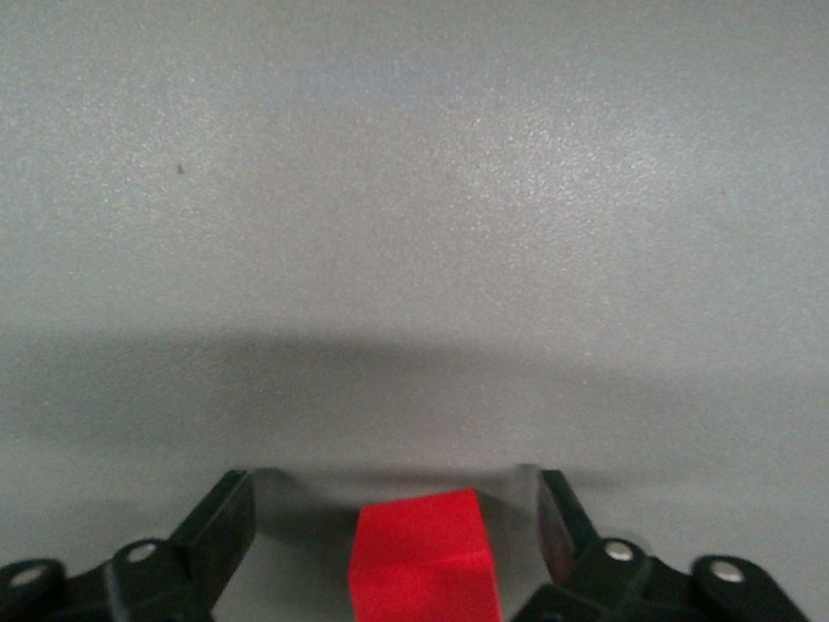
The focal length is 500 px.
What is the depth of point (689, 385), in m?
0.155
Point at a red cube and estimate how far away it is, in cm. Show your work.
Position in the image: (421, 556)
Opposite edges: (349, 572), (491, 554)
Apparent span = √((491 − 349)² + (572 − 554)²) = 143 px
Real span ≈ 3.6 cm
Distance from the camera = focal length × real span / apparent span = 500 × 3.6 / 143 = 12.6 cm
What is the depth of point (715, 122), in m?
0.150
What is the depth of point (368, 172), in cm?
14.7
